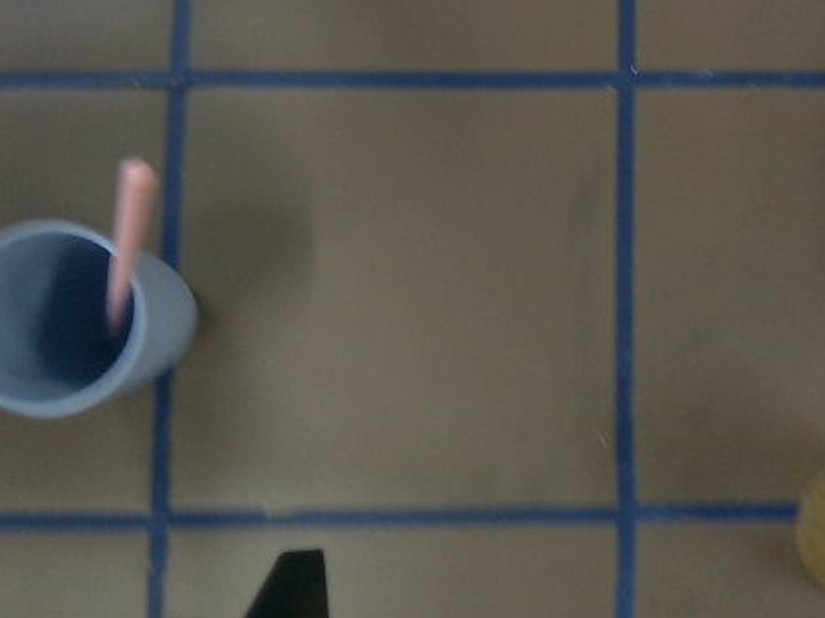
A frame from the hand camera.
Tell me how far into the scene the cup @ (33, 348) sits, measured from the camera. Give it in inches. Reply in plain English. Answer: About 15.5 inches from the camera.
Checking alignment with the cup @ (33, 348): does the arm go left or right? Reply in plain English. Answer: Left, I think.
